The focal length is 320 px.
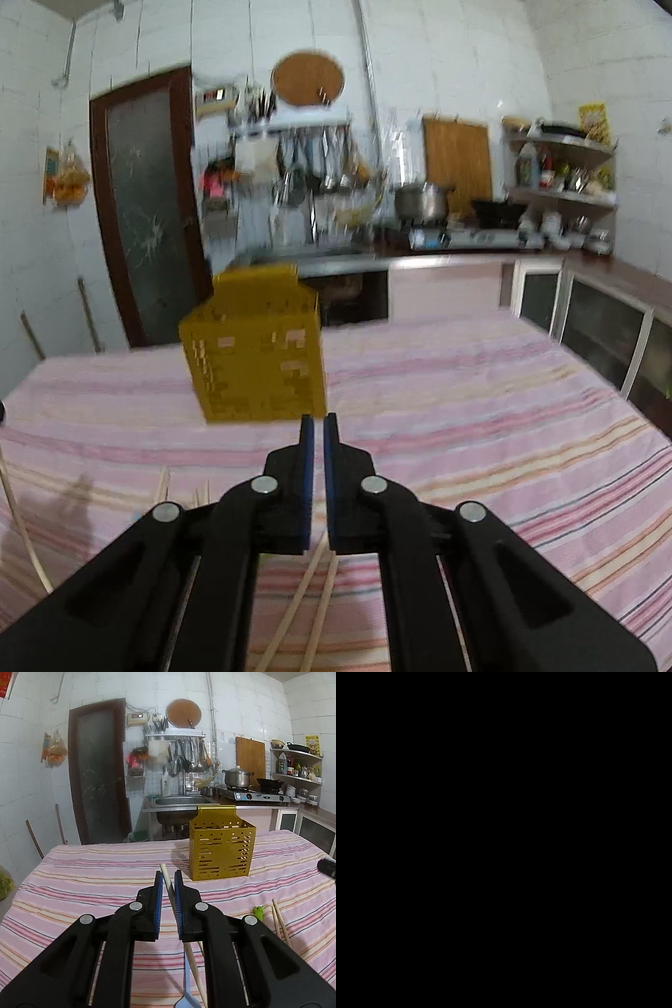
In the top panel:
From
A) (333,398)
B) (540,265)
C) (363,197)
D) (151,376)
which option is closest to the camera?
(333,398)

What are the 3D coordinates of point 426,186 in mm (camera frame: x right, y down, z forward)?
(378, -608, 1158)

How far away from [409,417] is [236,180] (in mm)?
1443

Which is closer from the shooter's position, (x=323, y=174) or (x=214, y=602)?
(x=214, y=602)

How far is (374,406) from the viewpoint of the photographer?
37.0 cm

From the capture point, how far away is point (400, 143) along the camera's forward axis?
1.41m

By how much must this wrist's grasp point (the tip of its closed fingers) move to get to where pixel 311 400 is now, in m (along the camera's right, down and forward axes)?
(-0.020, 0.034, 0.219)

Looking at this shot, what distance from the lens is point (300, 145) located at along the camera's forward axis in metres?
1.32

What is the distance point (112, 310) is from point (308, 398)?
1800mm

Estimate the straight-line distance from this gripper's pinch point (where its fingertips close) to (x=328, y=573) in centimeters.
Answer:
15.0

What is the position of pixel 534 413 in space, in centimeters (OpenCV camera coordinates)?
(23.6, 9.0, 31.6)

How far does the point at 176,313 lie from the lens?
1.66 m

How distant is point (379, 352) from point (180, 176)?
147.9 cm

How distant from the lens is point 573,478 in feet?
0.73

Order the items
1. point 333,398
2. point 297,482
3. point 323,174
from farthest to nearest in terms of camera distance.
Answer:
1. point 323,174
2. point 333,398
3. point 297,482

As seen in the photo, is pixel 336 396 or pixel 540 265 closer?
pixel 336 396

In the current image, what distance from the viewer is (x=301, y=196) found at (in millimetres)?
1387

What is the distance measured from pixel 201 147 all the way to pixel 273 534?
170.9 centimetres

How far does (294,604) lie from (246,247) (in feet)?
5.18

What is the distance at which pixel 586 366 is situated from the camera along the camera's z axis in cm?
37.1

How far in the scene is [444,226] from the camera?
124.0cm

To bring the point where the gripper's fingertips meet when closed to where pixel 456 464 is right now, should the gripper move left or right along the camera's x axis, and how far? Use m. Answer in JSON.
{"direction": "right", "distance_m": 0.125}

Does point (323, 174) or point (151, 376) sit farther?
point (323, 174)

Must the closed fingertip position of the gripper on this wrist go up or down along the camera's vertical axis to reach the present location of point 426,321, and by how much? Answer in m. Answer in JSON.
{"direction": "up", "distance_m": 0.064}

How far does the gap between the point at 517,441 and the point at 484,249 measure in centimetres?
111.2

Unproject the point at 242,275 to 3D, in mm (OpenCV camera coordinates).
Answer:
(-113, -74, 370)

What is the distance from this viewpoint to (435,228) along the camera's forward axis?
1.21 meters
